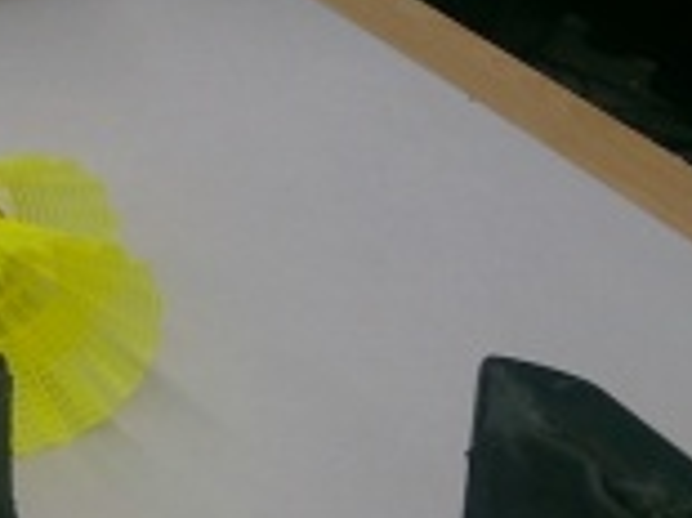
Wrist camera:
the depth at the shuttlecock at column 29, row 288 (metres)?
0.247
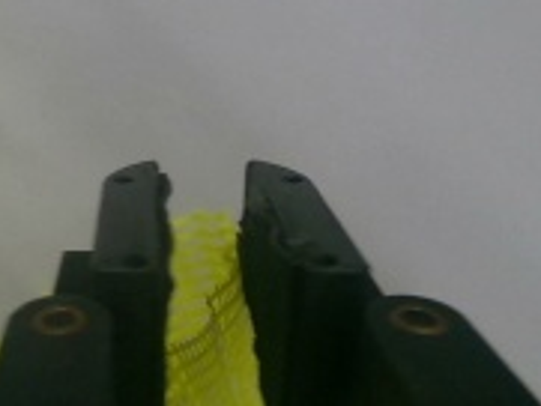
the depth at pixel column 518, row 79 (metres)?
0.206
